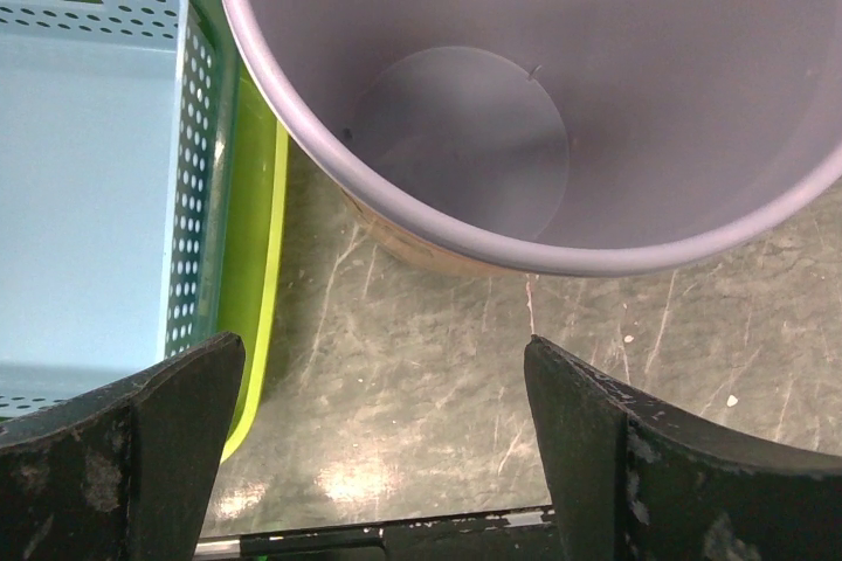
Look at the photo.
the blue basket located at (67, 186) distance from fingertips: 35.0 centimeters.
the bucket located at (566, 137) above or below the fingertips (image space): Above.
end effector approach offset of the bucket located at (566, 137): 30.2 centimeters.
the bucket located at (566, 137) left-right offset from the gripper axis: 14.8 centimeters to the right.
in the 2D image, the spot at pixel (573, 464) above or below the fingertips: Below.
